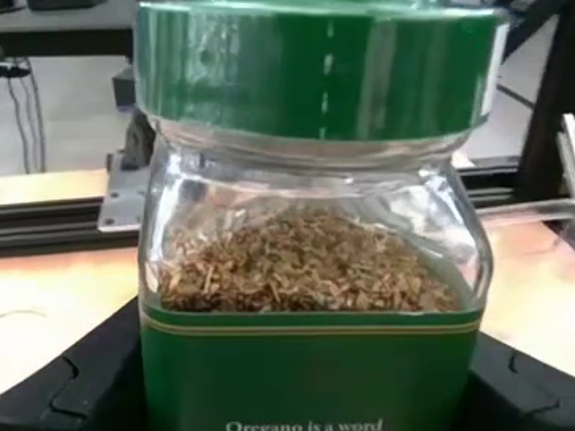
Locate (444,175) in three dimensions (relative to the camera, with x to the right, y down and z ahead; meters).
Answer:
(0.019, -0.005, 0.067)

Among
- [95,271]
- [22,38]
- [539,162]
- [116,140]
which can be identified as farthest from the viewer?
[116,140]

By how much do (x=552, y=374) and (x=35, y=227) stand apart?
0.497 metres

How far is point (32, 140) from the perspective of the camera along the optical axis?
3.190 ft

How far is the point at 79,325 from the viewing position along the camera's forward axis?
0.390m

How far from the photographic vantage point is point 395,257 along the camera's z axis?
6.3 centimetres

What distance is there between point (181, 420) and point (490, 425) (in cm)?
3.9

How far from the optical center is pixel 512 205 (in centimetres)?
55.1

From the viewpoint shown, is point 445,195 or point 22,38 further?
point 22,38

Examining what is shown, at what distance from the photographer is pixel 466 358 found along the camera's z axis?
68 millimetres

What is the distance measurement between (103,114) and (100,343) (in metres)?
3.105

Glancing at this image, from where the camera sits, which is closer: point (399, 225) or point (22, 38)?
point (399, 225)

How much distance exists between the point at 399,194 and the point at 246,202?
0.018 m

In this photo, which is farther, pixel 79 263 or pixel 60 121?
pixel 60 121

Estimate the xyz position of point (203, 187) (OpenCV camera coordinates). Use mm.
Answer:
(-11, -3, 63)

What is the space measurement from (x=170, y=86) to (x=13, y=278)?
450 millimetres

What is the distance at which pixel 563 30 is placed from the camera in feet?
1.551

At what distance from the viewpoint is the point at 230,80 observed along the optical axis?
0.054 m

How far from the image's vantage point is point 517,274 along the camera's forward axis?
0.468 m

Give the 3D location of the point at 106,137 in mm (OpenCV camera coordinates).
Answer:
(-973, -423, 2660)

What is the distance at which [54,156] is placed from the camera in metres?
2.459

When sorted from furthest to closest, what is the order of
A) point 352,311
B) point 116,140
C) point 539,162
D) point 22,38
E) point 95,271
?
point 116,140, point 22,38, point 539,162, point 95,271, point 352,311

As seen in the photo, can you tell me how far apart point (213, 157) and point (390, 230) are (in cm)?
2.3
